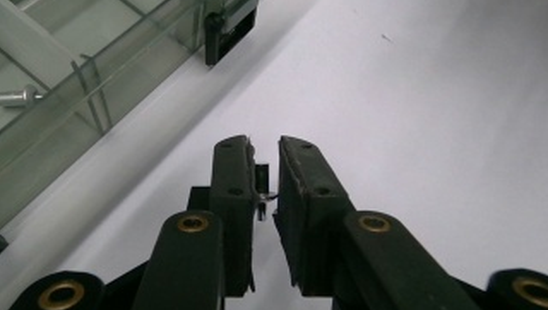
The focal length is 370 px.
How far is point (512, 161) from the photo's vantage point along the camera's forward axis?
0.17 meters

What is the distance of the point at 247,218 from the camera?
7.1 centimetres

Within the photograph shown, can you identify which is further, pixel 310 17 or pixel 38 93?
pixel 310 17

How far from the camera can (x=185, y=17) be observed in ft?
0.39

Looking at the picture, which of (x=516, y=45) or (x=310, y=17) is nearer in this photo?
(x=310, y=17)

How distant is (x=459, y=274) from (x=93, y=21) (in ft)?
0.55

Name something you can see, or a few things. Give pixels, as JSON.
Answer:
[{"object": "clear smoke-grey plastic compartment box", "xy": [91, 74]}]

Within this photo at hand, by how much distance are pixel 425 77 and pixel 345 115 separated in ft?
0.15

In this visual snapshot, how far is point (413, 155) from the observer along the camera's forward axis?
0.15 m

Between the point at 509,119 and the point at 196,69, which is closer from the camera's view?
the point at 196,69

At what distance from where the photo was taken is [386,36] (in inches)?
6.98

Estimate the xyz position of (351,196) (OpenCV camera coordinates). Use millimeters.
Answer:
(29, 15, 141)

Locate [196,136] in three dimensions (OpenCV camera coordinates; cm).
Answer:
(-2.9, -0.7, 13.5)

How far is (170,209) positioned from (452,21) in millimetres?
163

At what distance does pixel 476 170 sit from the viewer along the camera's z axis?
160 millimetres

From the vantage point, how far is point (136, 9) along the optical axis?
0.15m

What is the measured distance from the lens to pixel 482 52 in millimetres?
189
